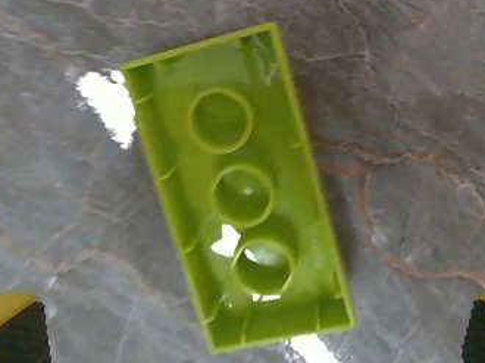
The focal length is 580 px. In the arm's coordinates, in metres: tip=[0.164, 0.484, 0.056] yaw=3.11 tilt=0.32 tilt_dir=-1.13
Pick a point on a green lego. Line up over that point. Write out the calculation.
Green lego: pixel (225, 140)
Going straight down, the gripper lands at: (273, 252)
Error right in the picture ~ -0.010 m
Error up in the picture ~ 0.023 m
Picture right, in the arm's axes = (cos(yaw), sin(yaw)) = (cos(3.11), sin(3.11)) = (-1.000, 0.032)
Picture up, in the arm's axes = (-sin(yaw), cos(yaw)) = (-0.032, -1.000)
Move = error right * picture right + error up * picture up = -0.010 * (-1.000, 0.032) + 0.023 * (-0.032, -1.000) = (0.009, -0.023) m
Target = tip + move = (0.164, 0.484) + (0.009, -0.023) = (0.173, 0.461) m
Distance to move = sqrt(0.009**2 + (-0.023)**2) = 0.025 m
Lined up to begin with (within 0.02 m)? 0.025 >= 0.02, so no
